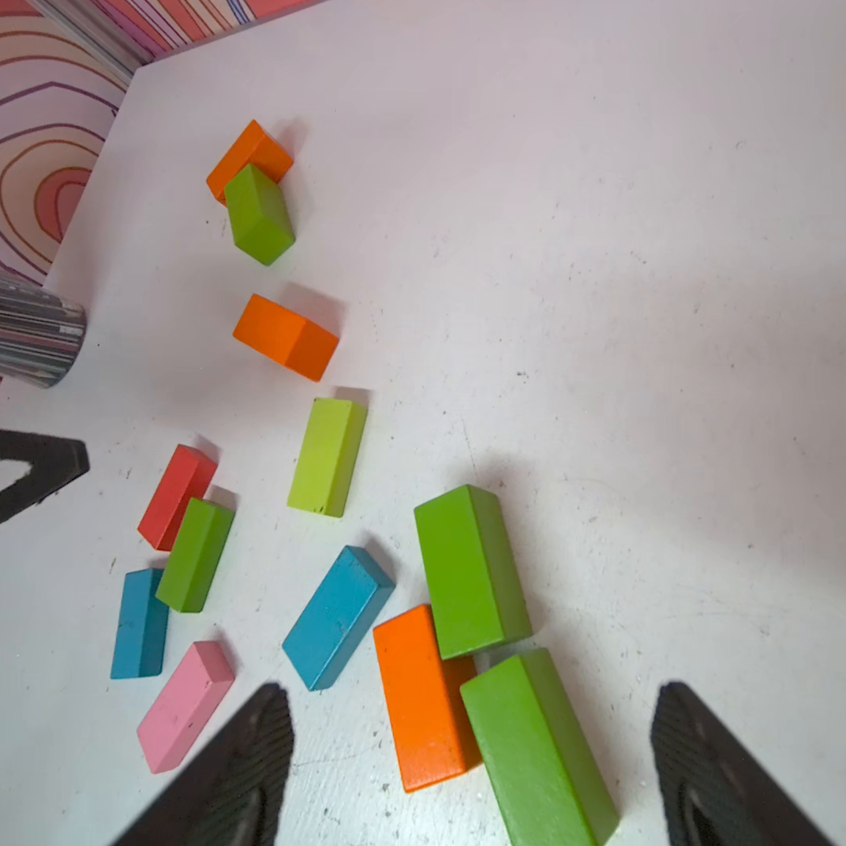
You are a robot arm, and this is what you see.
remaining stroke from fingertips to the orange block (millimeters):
79
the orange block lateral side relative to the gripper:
left
